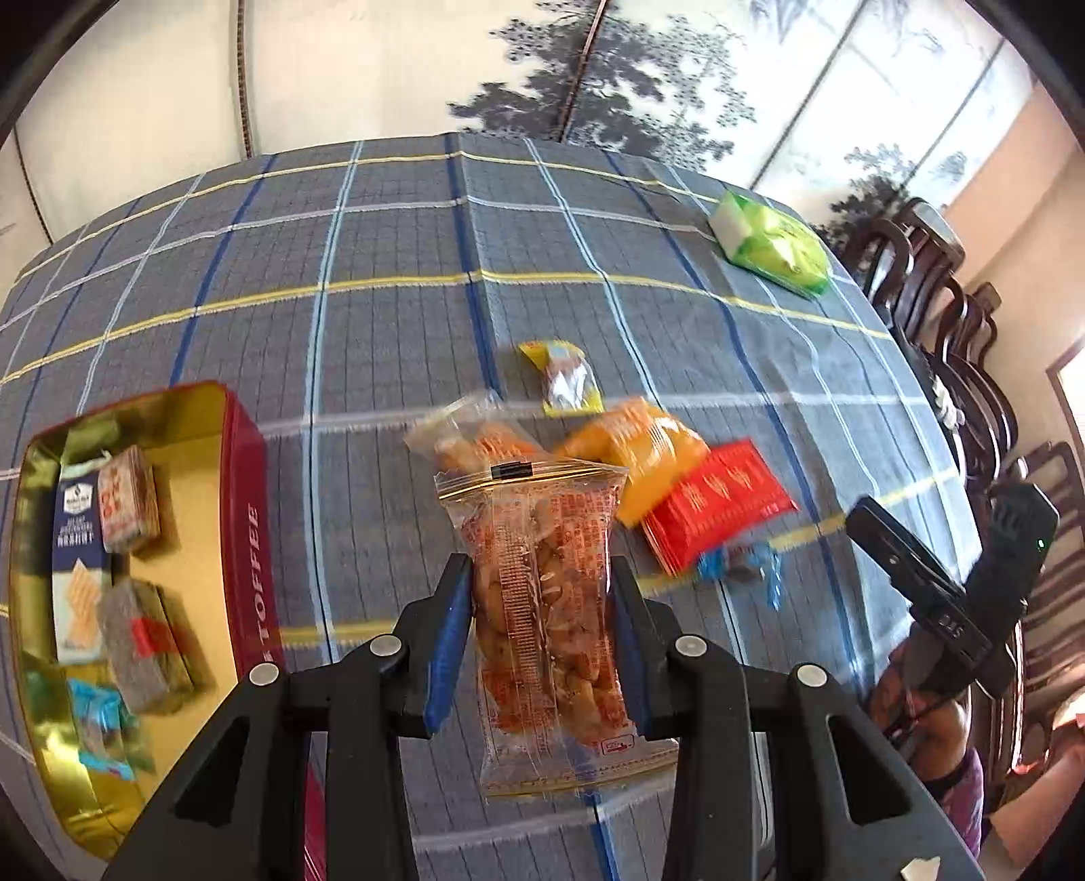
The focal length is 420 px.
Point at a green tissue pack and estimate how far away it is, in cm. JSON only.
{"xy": [770, 244], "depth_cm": 34.0}
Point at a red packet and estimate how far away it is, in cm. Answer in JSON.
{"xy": [718, 501], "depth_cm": 22.6}
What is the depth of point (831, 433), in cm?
30.0
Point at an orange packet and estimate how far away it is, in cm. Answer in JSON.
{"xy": [645, 454], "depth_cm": 20.0}
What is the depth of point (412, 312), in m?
0.249
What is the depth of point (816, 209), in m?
0.764
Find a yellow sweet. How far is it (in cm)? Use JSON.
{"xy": [562, 377], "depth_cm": 22.5}
